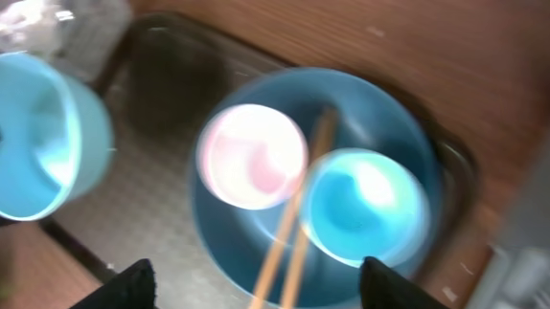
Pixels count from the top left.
The light blue cup at 43,166 is located 10 inches from the end effector's fingertips.
The blue plate at 379,128 is located 9 inches from the end effector's fingertips.
